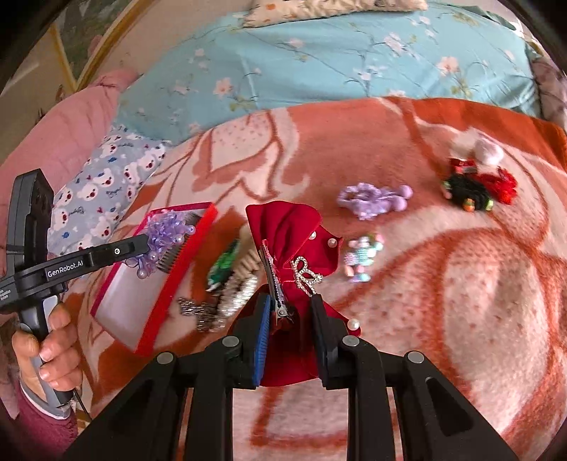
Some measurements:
How far does the orange blanket @ (461, 284) lie from the point of view of this shot? [cm] Leave out the unit.
Answer:
15.7
Tell me the depth offset from point (166, 406) to point (437, 101). [cm] Leave out the unit.
Answer:
27.3
Which one is more in the foreground, the red velvet bow clip @ (287, 241) or point (136, 151)?
Answer:
red velvet bow clip @ (287, 241)
which one closer to camera, point (332, 186) or point (302, 304)?
Answer:
point (302, 304)
Point (160, 194) — depth? [cm] Leave out the unit.
Answer:
54.2
What's the z-distance of point (213, 266) from the camera? [cm] Leave out the unit.
Answer:
30.8
